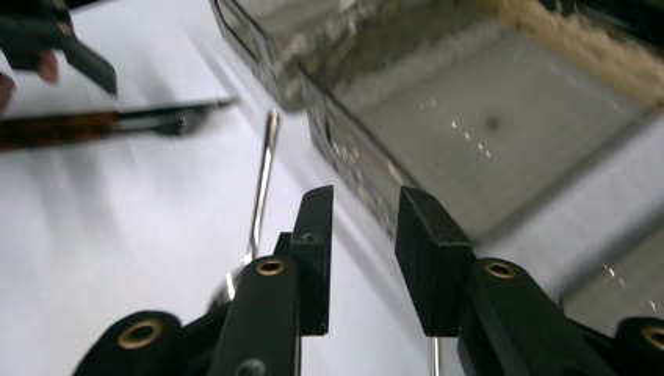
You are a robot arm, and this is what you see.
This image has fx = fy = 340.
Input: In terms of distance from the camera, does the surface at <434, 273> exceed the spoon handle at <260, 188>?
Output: Nope.
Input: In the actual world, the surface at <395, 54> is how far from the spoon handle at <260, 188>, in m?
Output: The distance is about 0.148 metres.
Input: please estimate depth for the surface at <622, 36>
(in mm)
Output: I'd say 275 millimetres.
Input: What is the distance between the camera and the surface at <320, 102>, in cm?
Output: The depth is 20.9 centimetres.
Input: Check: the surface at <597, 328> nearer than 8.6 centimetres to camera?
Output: Nope.
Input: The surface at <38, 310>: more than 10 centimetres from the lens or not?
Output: Yep.
